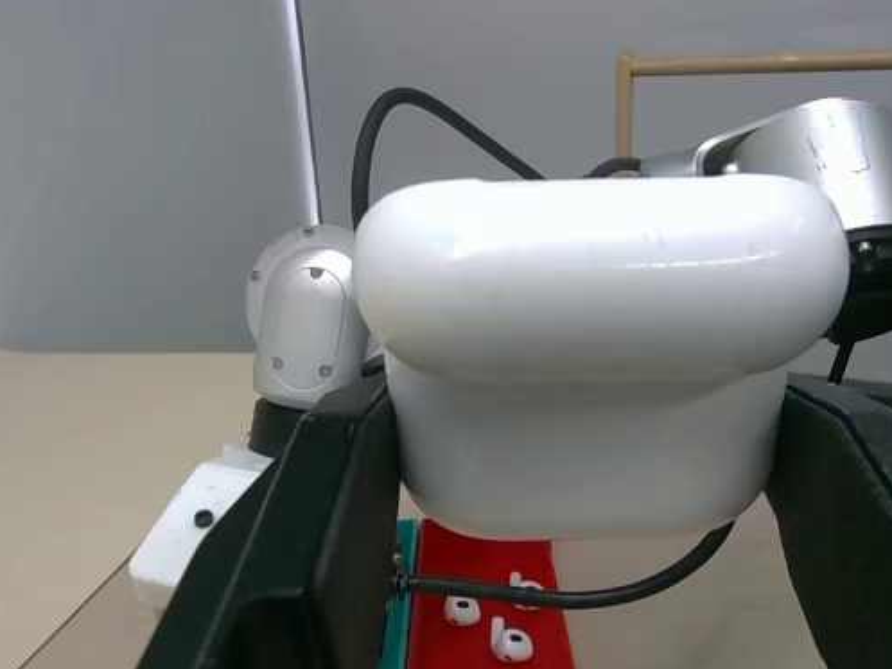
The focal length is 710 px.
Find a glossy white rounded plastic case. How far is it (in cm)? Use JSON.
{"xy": [589, 338], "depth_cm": 7.3}
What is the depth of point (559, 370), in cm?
7.6
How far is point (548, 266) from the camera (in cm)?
7.1
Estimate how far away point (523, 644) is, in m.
0.299
